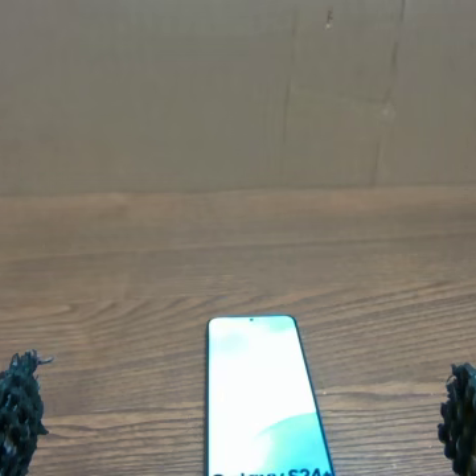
(1) How much lateral travel brings the tool tip in line with the phone seen at column 267, row 442 in centimeters? Return JSON. Count right as positive.
Solution: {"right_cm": 1.2}
(2) In the eye-in-hand camera, how far vertically is the phone seen at column 267, row 442 from the gripper's approach line in centimeters? Return JSON. Count up as positive.
Solution: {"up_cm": -15.6}
(3) Give the depth of the phone seen at column 267, row 442 relative to the camera. I need it in centimeters. Return JSON.
Solution: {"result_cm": 26.4}
